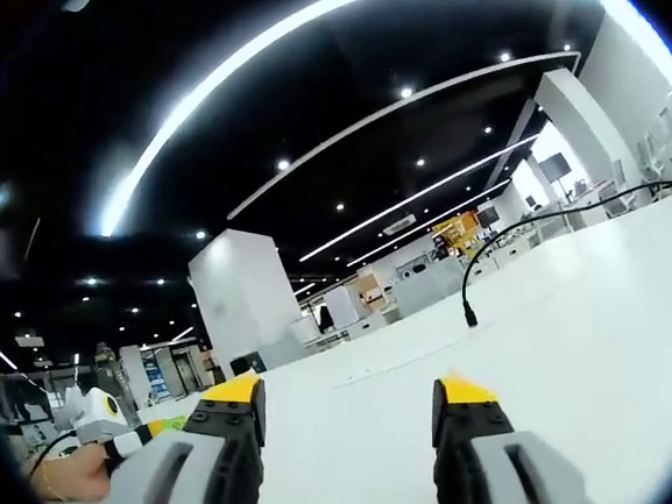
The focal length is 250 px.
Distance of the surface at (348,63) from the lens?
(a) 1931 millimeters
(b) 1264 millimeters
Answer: (a)
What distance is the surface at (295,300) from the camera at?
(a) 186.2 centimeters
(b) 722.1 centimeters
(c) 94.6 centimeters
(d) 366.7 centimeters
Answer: (d)
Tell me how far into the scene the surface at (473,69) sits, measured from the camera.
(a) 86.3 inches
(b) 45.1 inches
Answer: (a)
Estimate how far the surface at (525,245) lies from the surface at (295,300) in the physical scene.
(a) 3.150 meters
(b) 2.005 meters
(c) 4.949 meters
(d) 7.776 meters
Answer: (a)
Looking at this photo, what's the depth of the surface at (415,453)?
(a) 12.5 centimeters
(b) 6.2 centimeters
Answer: (a)
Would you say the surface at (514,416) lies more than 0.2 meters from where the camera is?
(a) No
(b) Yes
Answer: (a)
